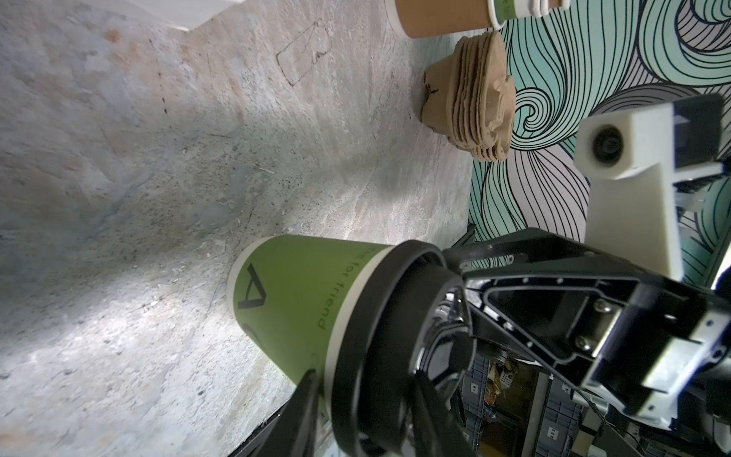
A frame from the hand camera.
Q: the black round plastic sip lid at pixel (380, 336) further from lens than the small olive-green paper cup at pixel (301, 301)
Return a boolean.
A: false
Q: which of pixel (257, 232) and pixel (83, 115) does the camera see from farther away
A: pixel (257, 232)
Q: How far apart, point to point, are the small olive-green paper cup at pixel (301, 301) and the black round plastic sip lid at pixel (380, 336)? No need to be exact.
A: about 39 millimeters
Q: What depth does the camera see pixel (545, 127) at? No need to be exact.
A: about 530 millimeters
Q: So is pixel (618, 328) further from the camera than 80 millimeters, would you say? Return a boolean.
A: true
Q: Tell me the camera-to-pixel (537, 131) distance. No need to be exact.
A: about 538 millimeters
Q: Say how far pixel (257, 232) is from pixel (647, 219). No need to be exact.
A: about 224 millimeters
